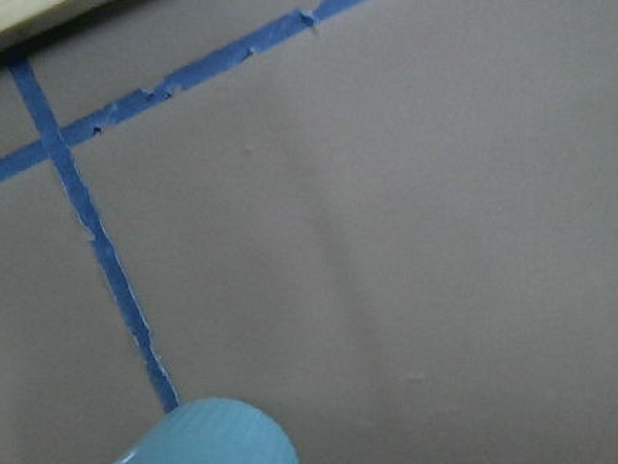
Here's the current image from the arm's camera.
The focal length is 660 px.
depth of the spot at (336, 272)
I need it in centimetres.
29.4
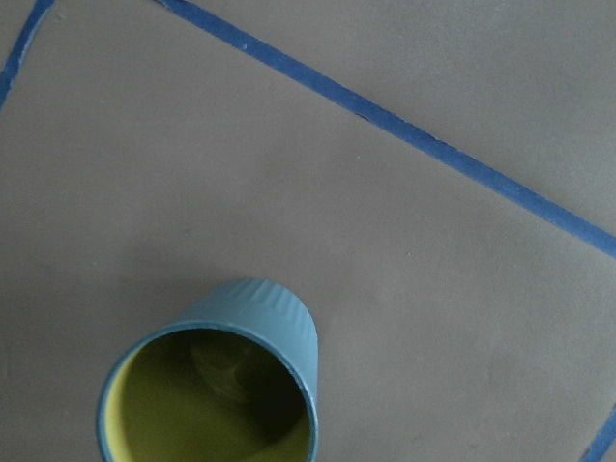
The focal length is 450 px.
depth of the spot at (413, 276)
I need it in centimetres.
25.5
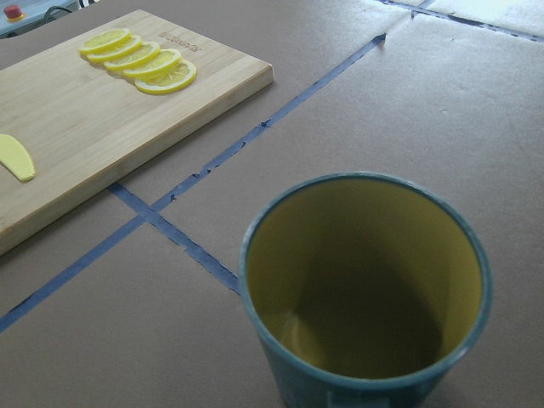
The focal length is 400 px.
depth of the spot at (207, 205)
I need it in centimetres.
28.6
